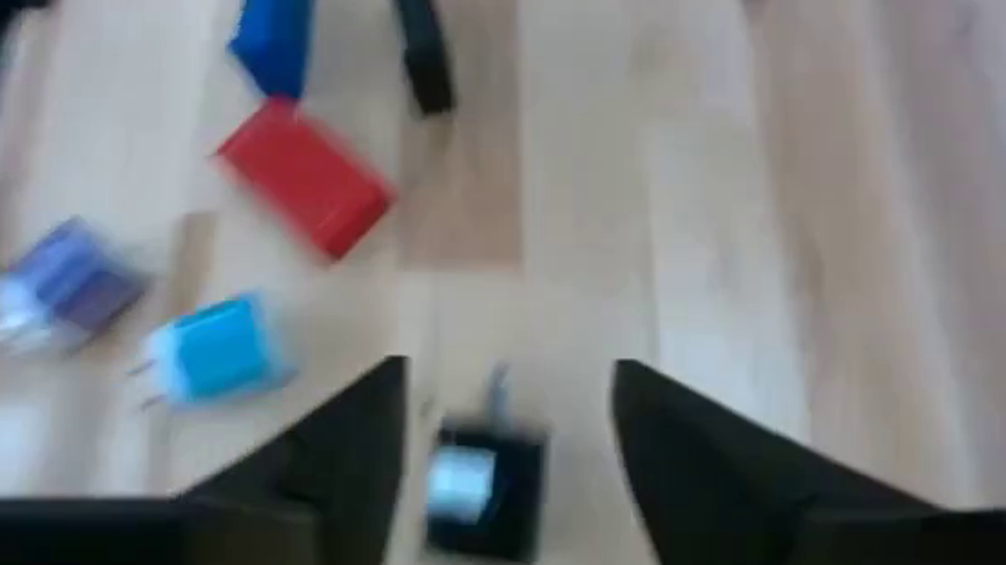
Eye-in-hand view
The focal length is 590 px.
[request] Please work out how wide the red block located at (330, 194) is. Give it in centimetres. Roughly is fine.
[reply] Around 3 centimetres
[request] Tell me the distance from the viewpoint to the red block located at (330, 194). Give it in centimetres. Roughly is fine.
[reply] Around 21 centimetres
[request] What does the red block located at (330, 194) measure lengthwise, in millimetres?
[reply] Around 63 millimetres
